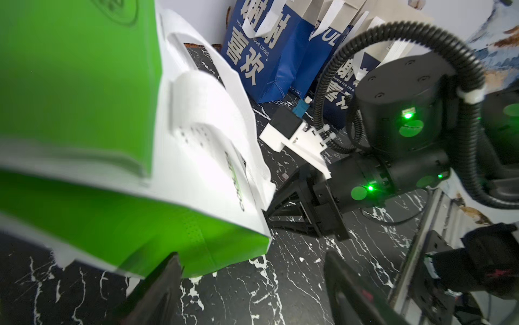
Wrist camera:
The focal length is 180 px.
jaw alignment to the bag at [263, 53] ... 22mm right and 101mm up.
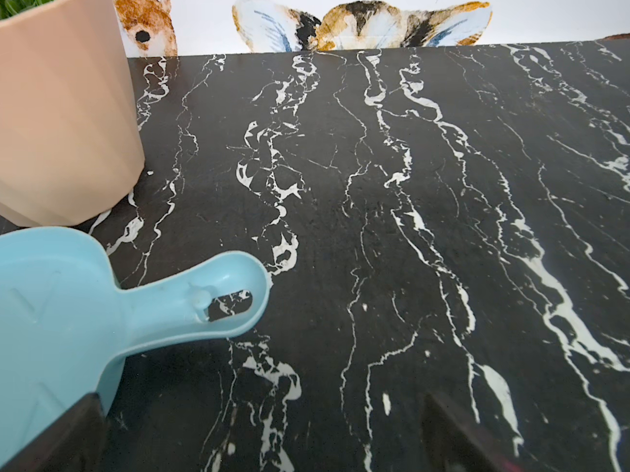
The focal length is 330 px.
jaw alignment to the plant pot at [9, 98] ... 118mm left and 70mm up.
